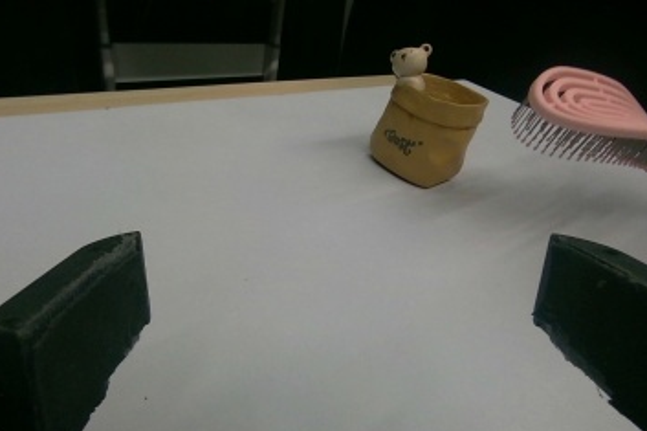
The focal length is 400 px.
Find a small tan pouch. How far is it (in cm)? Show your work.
Location: (431, 118)
Edge pixels: (385, 110), (466, 147)
Apparent span = sqrt((466 - 385)**2 + (147 - 110)**2) = 89 px
True span ~ 7.6 cm
Distance = focal length * true span / apparent span = 400 * 7.6 / 89 = 34.2 cm
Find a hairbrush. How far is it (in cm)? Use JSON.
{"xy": [581, 121], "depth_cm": 23.8}
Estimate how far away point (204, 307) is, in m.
0.204
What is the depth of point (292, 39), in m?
2.048
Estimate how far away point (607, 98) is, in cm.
26.3
